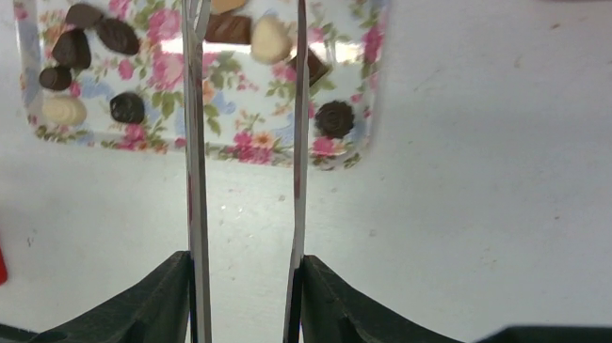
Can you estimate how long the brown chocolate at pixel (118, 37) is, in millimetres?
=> ~35 millimeters.
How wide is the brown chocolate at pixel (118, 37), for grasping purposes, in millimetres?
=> ~24 millimeters.
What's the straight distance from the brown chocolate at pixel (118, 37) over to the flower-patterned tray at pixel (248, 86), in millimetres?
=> ~109 millimeters.
